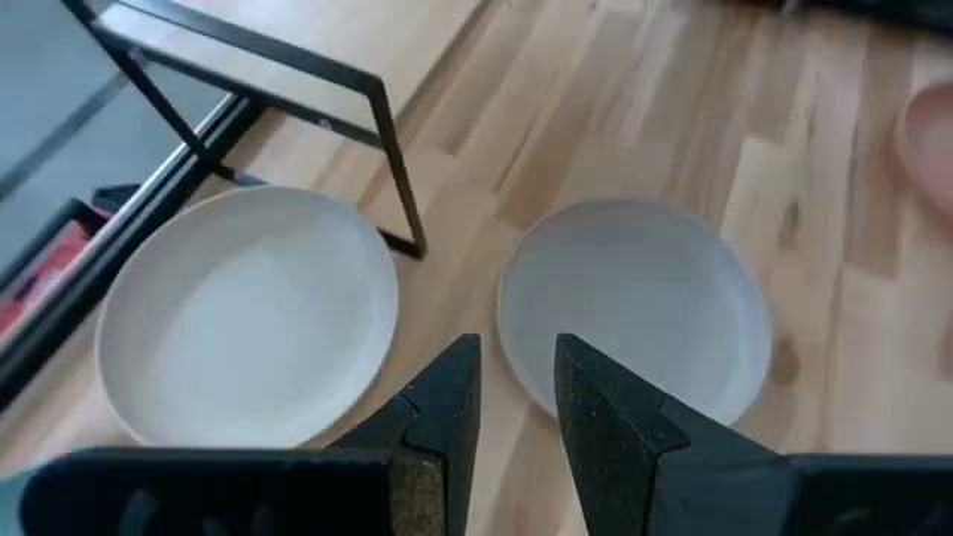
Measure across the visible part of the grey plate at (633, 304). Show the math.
Real size ≈ 18.9 cm
Edge pixels: (498, 304), (769, 316)
Apparent size = √((769 − 498)² + (316 − 304)²) = 271 px
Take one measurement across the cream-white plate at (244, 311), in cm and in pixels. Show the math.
Real size ≈ 19.8 cm
Edge pixels: (99, 316), (396, 316)
Apparent size = 396 − 99 = 297 px
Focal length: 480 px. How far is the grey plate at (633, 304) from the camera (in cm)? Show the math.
Distance = focal length × real size / apparent size = 480 × 18.9 / 271 = 33.5 cm
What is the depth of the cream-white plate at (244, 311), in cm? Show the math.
Distance = focal length × real size / apparent size = 480 × 19.8 / 297 = 32.0 cm
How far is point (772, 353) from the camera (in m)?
0.34
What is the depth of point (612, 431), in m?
0.07
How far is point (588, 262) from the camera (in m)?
0.37
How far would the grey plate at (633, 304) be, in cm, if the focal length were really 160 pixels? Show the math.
Distance = focal length × real size / apparent size = 160 × 18.9 / 271 = 11.2 cm
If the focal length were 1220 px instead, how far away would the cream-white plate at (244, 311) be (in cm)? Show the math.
Distance = focal length × real size / apparent size = 1220 × 19.8 / 297 = 81.3 cm
